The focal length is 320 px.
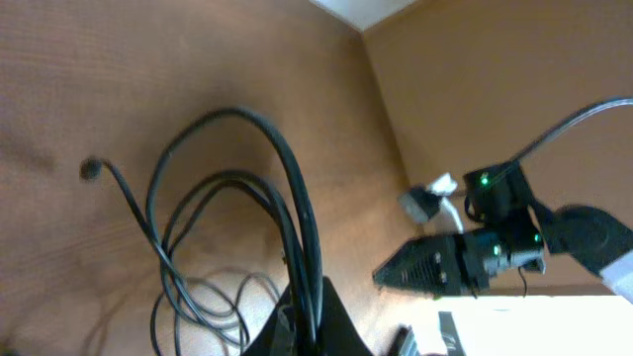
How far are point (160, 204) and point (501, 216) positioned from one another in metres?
0.38

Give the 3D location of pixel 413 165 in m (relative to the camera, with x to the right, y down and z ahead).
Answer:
(0.278, -0.037, 0.925)

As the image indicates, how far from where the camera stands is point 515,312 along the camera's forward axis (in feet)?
2.85

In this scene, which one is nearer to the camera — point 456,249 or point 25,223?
point 25,223

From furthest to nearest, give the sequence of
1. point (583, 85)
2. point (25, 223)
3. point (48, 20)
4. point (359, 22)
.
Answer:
point (359, 22) > point (583, 85) > point (48, 20) > point (25, 223)

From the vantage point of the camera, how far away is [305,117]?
55.6 cm

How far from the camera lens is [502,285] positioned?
87.2 cm

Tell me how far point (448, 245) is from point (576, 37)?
685 millimetres

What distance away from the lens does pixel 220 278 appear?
1.080 feet

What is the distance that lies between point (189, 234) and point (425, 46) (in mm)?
814

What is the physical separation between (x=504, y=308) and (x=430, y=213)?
2.322ft

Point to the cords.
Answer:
(294, 253)

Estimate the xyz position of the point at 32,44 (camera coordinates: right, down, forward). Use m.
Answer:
(-0.222, -0.105, 0.248)

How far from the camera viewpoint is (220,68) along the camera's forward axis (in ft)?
1.36

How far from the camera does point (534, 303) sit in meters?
0.84

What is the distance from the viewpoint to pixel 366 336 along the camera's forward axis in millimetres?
528

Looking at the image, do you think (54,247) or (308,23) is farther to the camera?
(308,23)

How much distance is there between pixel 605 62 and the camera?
2.251 ft
